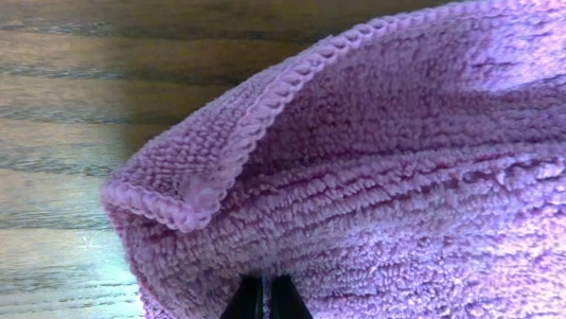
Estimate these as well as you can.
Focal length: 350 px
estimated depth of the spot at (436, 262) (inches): 3
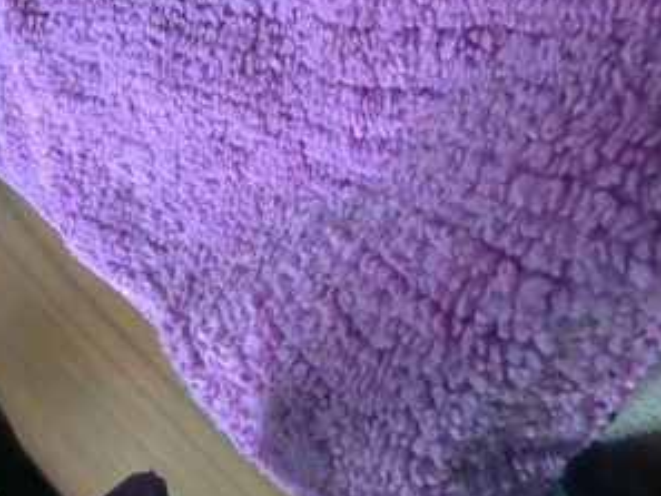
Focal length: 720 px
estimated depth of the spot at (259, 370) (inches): 4
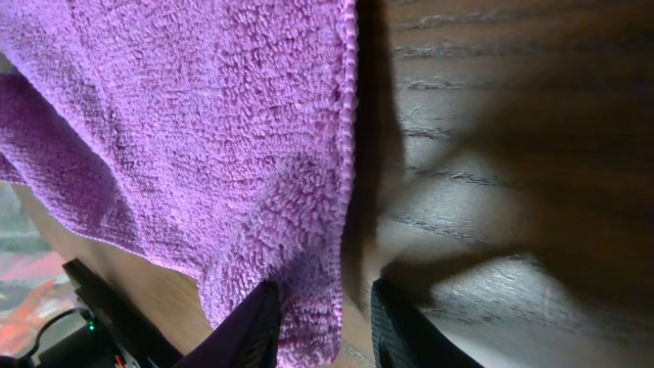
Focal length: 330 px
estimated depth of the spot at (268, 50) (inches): 3
